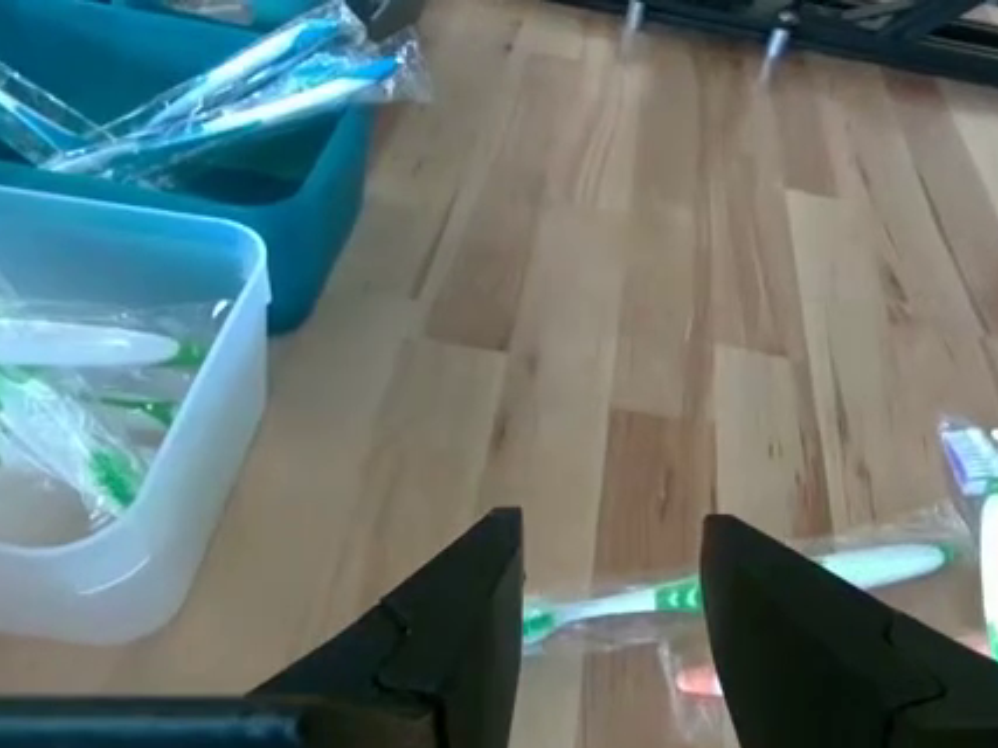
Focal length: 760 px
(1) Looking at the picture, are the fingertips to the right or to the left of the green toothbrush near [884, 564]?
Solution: left
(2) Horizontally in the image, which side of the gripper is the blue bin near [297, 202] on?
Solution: left
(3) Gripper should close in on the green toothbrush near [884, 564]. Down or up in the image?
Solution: down
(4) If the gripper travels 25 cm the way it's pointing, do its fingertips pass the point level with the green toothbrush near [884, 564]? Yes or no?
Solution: yes
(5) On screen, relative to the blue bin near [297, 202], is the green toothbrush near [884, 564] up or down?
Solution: down
